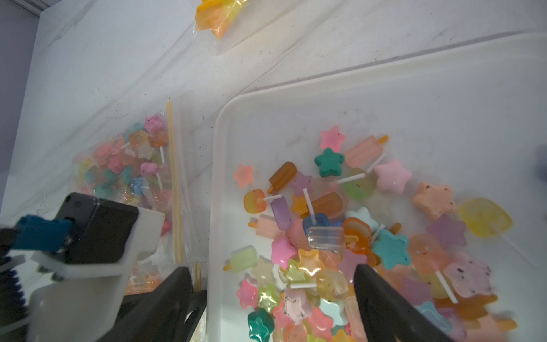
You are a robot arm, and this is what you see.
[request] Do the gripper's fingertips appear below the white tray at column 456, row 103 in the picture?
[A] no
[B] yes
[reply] B
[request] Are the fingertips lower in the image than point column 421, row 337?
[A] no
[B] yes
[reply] A
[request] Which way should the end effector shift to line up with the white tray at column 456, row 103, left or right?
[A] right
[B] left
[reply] A
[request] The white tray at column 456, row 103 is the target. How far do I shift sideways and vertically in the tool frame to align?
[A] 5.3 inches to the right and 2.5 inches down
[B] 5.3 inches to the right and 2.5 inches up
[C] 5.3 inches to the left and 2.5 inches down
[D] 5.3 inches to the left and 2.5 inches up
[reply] B
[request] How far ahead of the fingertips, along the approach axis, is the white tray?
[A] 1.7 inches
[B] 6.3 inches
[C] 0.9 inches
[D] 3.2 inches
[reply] D
